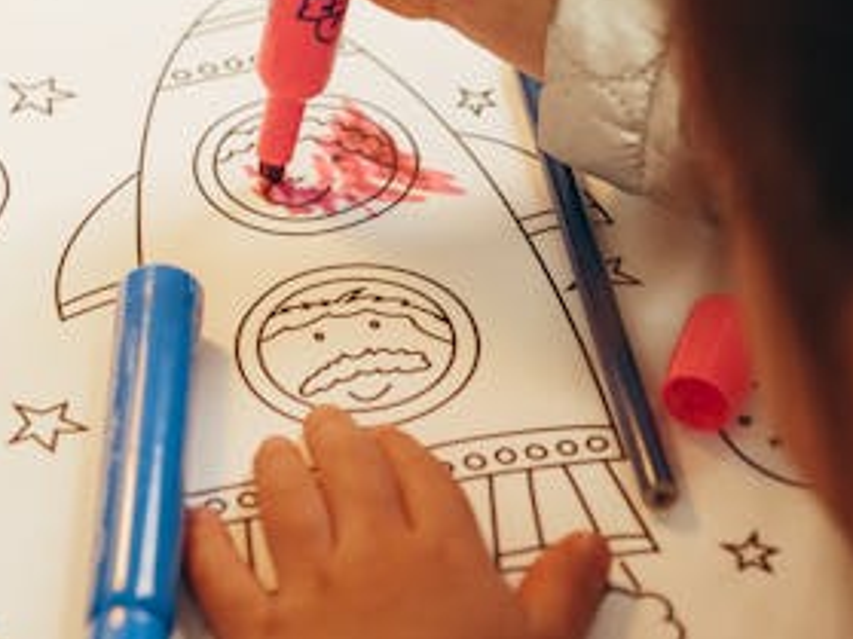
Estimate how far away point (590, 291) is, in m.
0.41
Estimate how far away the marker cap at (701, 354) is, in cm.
40.7
